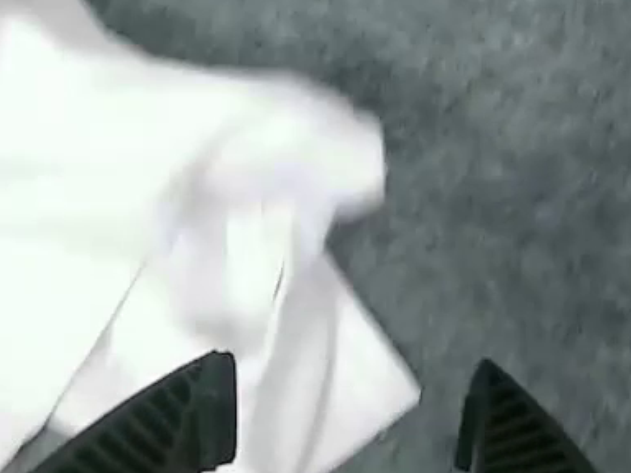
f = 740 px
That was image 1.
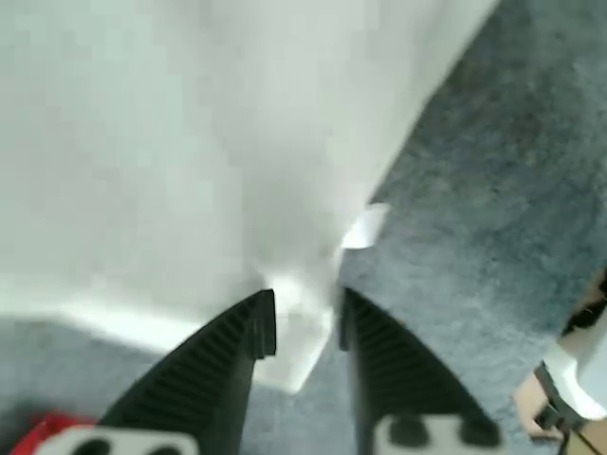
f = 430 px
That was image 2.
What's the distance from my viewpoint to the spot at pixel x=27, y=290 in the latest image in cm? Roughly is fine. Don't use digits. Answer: twelve centimetres
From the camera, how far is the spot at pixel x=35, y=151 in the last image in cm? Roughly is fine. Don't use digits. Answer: ten centimetres
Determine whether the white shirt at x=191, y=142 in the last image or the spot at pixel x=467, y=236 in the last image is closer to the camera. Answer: the white shirt at x=191, y=142 in the last image
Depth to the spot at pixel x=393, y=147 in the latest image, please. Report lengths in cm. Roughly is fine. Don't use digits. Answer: thirteen centimetres
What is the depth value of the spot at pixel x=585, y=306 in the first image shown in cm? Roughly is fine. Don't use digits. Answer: twenty-five centimetres
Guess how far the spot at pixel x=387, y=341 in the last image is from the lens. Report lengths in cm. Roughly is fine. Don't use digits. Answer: ten centimetres
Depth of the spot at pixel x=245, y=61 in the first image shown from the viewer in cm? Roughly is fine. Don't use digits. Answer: twenty-two centimetres
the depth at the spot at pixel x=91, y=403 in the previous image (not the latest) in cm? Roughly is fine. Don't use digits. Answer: twenty-two centimetres
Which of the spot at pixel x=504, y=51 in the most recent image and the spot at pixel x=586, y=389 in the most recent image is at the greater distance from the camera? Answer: the spot at pixel x=586, y=389 in the most recent image
